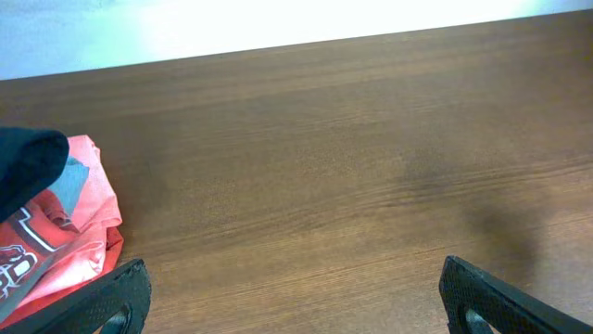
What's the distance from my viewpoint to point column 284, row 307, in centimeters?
about 35.4 cm
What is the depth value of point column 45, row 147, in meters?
about 0.321 m
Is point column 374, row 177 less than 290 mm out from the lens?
no
